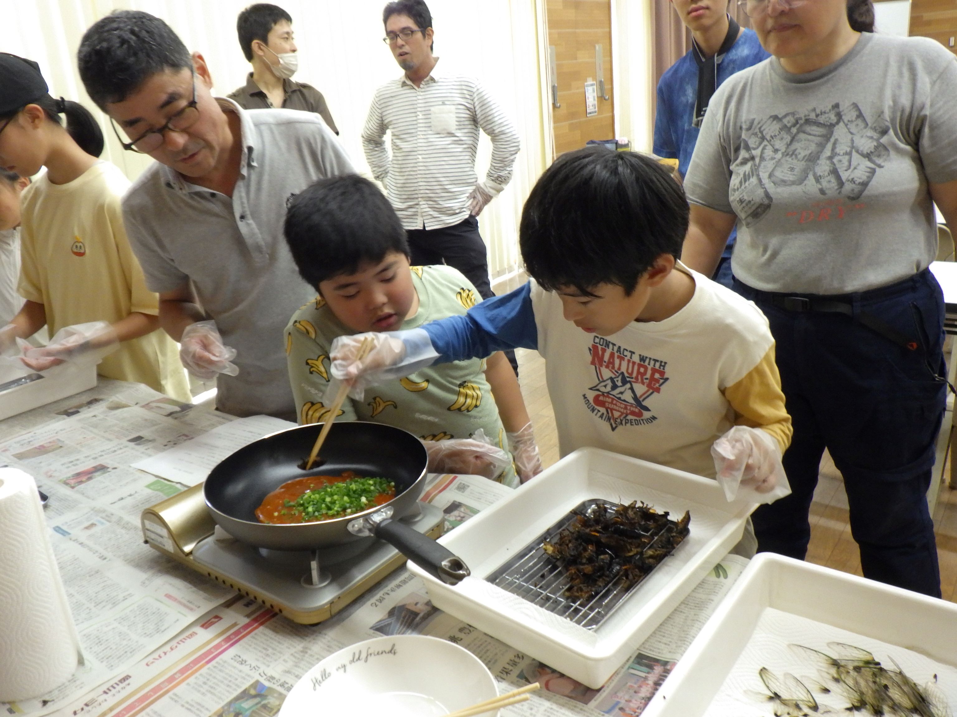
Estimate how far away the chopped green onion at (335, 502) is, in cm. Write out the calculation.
Edge pixels: (291, 507), (394, 483)
Real size ≈ 17.1 cm
Apparent size = √((394 - 291)² + (507 - 483)²) = 106 px
Focal length ≈ 690 px
Depth = focal length × real size / apparent size = 690 × 17.1 / 106 = 111.3 cm
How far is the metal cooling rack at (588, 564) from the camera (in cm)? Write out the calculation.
Edge pixels: (486, 579), (690, 516)
Real size ≈ 30.8 cm
Apparent size = √((690 - 486)² + (579 - 516)²) = 214 px
Depth = focal length × real size / apparent size = 690 × 30.8 / 214 = 99.3 cm
